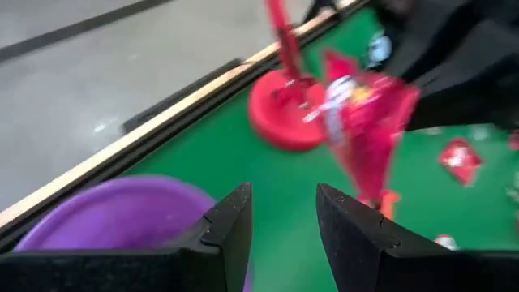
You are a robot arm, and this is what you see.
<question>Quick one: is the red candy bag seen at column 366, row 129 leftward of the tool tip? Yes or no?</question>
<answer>no</answer>
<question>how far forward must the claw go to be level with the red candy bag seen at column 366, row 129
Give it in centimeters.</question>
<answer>2.6 centimeters</answer>
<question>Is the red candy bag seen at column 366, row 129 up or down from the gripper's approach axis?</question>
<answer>up</answer>
